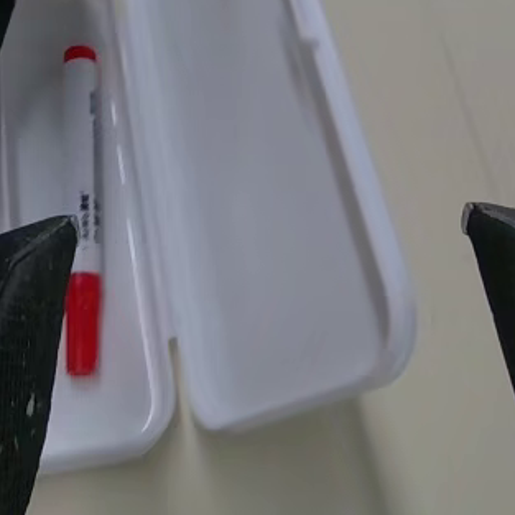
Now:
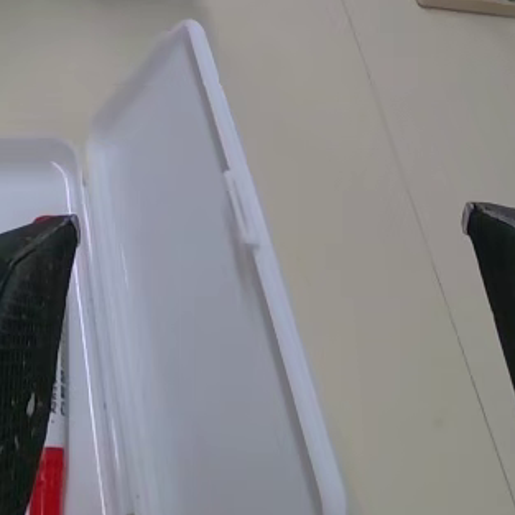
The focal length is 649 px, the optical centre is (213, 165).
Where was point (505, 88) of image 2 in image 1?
out of view
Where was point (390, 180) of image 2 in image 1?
[427, 18]
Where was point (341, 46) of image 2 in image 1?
out of view
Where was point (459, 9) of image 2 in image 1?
out of view
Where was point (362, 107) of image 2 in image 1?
out of view
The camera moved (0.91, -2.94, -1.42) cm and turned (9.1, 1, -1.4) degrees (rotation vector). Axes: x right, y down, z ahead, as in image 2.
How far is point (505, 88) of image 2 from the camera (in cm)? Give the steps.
Same point in image 1: out of view, so can't triangulate
Estimated depth ≈ 46.1 cm
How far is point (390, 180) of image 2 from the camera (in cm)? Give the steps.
Same point in image 1: (427, 18)
Lens distortion: small
Without the rotation = (427, 18) rotated by (-9.1, -1, 1.4) degrees = (412, 129)
Parallax in y = 129 − 180 = -51 px
Pixels from centre = 129 − 165 = -36 px
Depth = (focal length × move down − pixels from centre × move ahead) ÷ parallax = (649 × (-2.94) − (-36) × (-1.42)) ÷ (-51) = (-1908.06 − 51.12) ÷ (-51) = -1959.18 ÷ (-51) = 38.4 cm
